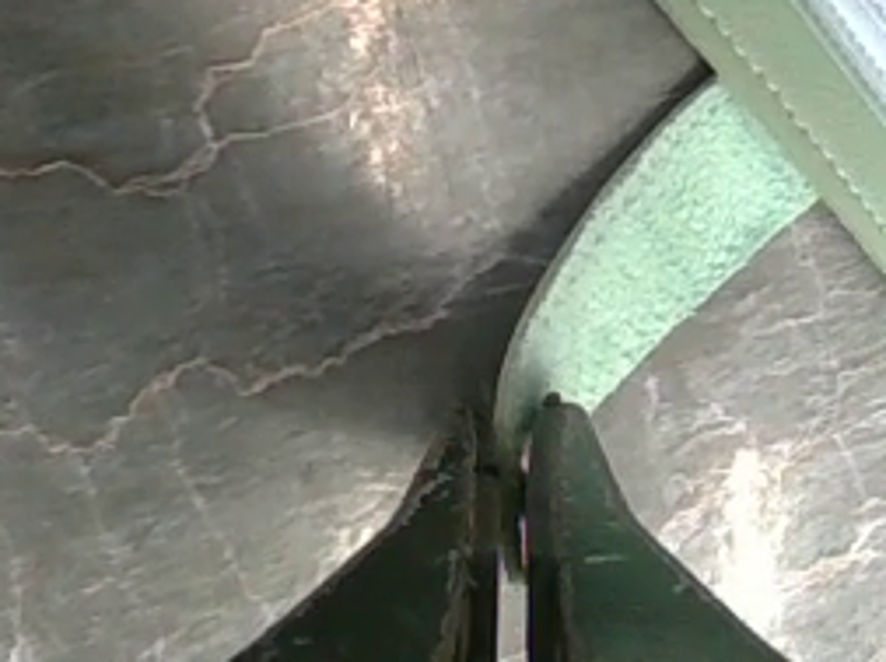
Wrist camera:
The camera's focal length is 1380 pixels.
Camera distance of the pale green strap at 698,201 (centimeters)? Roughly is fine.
15

